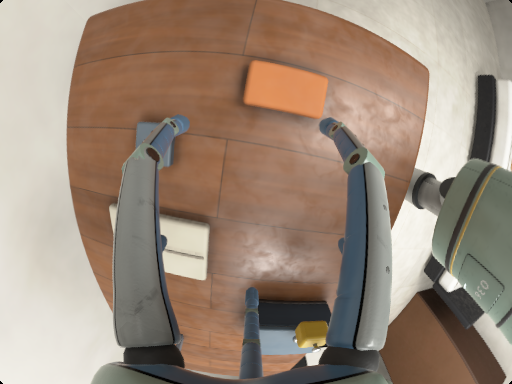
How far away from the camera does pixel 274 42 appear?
0.780ft

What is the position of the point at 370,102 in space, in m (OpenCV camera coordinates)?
(0.201, -0.157, 0.270)

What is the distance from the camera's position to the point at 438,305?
4.758 ft

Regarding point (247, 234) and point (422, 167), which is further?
point (422, 167)

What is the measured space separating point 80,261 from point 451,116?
8.804 feet

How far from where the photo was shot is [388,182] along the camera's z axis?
32.1cm

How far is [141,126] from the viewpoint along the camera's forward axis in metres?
0.26

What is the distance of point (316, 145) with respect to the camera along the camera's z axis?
297 mm

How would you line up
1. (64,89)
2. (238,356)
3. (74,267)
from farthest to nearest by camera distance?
(238,356) > (74,267) > (64,89)

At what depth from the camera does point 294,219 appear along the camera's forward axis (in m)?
0.34

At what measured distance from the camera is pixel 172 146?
0.916 feet

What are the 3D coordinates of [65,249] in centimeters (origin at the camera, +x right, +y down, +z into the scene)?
(-60.4, 18.2, 37.1)

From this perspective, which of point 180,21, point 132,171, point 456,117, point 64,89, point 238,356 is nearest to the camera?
point 132,171

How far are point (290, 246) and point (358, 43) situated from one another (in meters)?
0.41

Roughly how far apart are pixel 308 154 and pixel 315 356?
9.069 feet

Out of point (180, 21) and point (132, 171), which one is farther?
point (180, 21)

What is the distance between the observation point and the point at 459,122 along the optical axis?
102.1 centimetres

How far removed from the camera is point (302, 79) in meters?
0.24

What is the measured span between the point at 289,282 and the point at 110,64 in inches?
23.33

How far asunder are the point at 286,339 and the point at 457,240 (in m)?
0.43

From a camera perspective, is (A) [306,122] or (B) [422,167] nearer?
(A) [306,122]

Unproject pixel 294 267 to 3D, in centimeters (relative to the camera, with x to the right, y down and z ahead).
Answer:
(8.2, 16.1, 38.2)

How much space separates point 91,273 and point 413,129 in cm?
107.6
